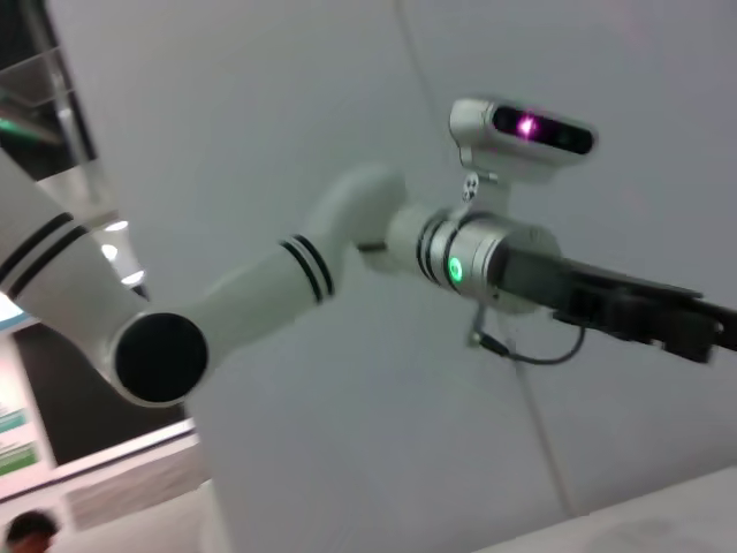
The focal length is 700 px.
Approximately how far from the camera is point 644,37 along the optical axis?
0.768m

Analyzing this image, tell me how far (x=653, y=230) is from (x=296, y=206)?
40.4cm

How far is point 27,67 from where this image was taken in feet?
13.244

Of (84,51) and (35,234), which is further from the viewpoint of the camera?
(84,51)

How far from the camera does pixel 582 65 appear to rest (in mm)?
776

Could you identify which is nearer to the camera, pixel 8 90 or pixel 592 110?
pixel 592 110

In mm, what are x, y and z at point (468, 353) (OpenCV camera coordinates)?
(106, 87, 807)

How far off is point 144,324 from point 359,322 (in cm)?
36.5

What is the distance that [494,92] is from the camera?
78.7cm

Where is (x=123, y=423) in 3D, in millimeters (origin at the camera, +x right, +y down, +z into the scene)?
(-1702, 979, 4742)

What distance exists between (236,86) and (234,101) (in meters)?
0.017

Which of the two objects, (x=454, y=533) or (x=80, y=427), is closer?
(x=454, y=533)

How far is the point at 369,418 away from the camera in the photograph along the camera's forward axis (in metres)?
0.821

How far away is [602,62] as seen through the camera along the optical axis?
0.774m

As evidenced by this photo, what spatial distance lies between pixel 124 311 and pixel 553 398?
50.3cm

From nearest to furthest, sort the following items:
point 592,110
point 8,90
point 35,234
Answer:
point 35,234
point 592,110
point 8,90

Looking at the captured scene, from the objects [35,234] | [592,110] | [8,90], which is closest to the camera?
[35,234]

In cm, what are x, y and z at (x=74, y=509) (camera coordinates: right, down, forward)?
(-203.6, 156.2, 475.2)

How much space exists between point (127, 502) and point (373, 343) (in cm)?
433.8

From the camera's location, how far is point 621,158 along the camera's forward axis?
0.778 metres

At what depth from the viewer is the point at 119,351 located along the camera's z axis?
1.555ft

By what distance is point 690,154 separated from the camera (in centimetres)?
77.1

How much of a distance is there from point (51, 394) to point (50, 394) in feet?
0.035
